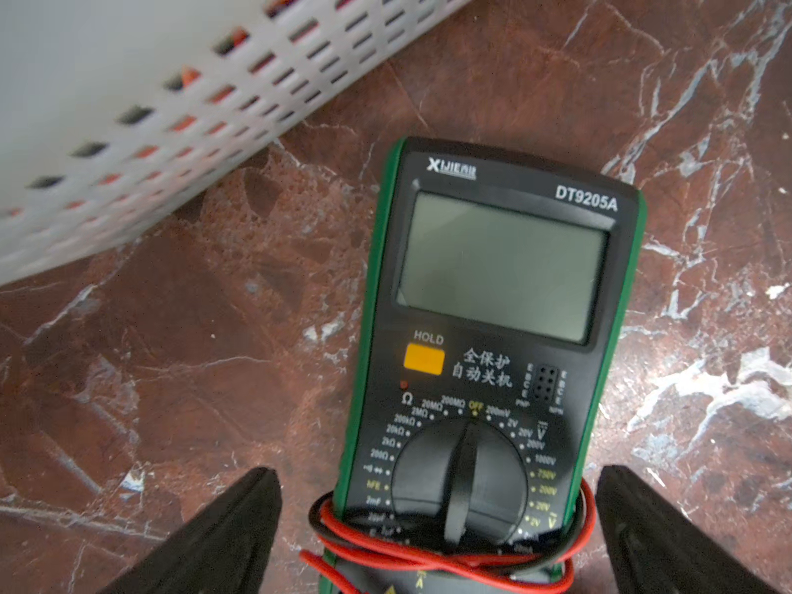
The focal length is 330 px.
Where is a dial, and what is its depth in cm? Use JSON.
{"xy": [461, 485], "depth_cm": 10.5}
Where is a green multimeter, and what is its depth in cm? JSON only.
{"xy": [507, 240], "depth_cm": 10.7}
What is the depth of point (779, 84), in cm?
12.3
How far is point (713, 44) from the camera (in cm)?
12.2
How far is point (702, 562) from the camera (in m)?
0.061
